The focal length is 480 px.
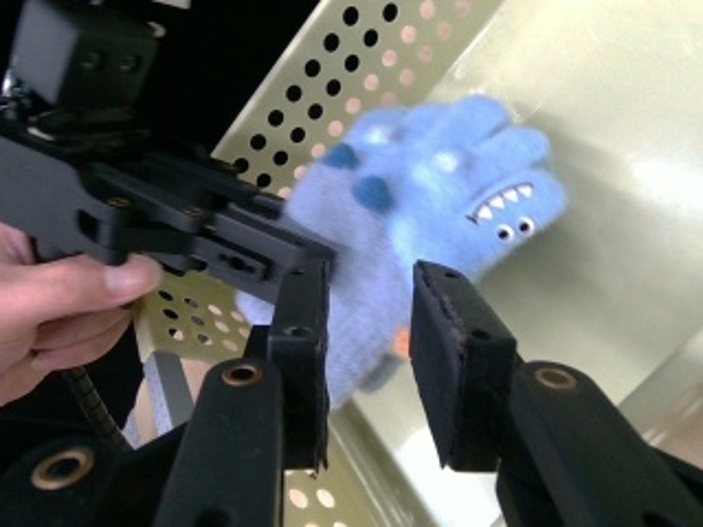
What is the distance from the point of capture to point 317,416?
0.070 meters

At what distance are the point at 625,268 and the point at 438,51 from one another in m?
0.151

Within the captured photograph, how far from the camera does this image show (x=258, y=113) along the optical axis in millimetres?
231

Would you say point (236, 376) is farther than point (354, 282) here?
No

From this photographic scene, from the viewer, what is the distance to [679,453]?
15.0 cm

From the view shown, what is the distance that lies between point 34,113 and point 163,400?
0.118 meters

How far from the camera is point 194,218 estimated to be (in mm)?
151

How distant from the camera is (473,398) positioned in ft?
0.236

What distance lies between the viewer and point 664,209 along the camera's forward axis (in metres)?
0.177

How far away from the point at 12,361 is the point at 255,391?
175mm

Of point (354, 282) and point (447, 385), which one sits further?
point (354, 282)

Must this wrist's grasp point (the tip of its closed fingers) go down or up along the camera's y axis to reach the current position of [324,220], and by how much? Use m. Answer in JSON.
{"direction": "up", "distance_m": 0.021}

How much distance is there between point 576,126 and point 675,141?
39 millimetres

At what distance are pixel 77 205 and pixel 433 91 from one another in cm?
19.8

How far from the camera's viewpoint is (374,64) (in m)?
0.246

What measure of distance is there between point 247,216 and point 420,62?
151 millimetres

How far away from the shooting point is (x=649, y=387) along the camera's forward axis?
90 millimetres

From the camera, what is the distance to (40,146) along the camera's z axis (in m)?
0.147

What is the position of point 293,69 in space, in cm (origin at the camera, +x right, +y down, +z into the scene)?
(-2.8, -9.3, 22.7)

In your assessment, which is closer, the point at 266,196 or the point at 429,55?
the point at 266,196

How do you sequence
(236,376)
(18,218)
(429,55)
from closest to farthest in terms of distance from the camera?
(236,376), (18,218), (429,55)

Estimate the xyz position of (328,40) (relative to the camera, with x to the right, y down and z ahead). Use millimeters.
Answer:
(-12, -109, 233)

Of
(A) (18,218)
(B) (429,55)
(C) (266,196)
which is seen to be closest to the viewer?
(A) (18,218)

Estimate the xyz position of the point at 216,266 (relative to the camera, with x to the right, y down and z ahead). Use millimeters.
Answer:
(-45, 1, 158)

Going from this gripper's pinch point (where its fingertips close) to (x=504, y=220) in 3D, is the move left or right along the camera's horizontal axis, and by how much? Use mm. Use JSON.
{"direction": "right", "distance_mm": 46}

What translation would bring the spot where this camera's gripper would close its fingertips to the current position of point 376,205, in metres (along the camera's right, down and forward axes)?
(0.006, -0.026, 0.046)

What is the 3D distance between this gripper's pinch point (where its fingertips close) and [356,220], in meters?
0.053
